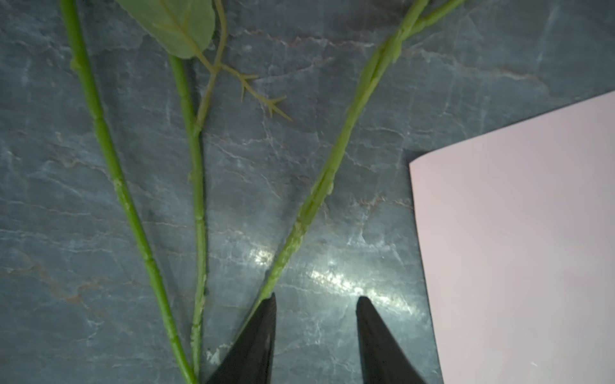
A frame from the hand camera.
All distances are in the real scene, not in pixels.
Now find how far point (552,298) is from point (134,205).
242 mm
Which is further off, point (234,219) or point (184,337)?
point (184,337)
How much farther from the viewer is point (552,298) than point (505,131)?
28 mm
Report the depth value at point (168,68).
96 mm
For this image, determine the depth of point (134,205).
108 mm
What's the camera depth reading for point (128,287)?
129 mm
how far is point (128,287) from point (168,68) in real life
120 mm
